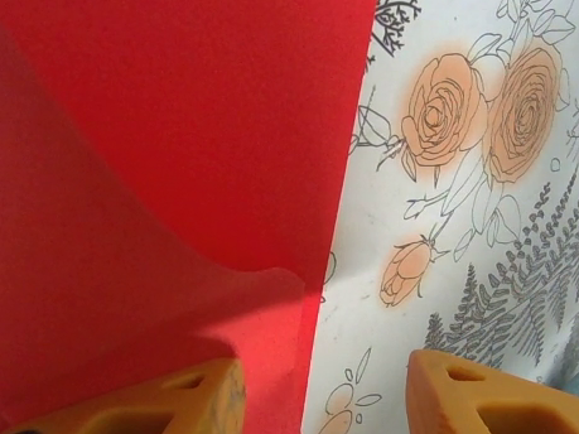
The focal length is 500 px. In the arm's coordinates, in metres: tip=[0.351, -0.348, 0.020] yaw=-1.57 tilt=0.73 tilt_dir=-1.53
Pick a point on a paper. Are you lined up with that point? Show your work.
Paper: at (130, 141)
Going straight down, the gripper lands at: (288, 349)
Gap right in the image ~ -0.024 m
Gap up in the image ~ 0.050 m
Image right, in the arm's axes = (cos(yaw), sin(yaw)) = (cos(-1.57), sin(-1.57)) = (0.001, -1.000)
Image up, in the arm's axes = (-sin(yaw), cos(yaw)) = (1.000, 0.001)
Move = gap right * image right + gap up * image up = -0.024 * (0.001, -1.000) + 0.050 * (1.000, 0.001) = (0.050, 0.024) m
Target = tip + move = (0.351, -0.348) + (0.050, 0.024) = (0.401, -0.324) m
Length of the move = sqrt(0.050**2 + 0.024**2) = 0.055 m
Lined up (within 0.02 m)? 0.055 >= 0.02, so no
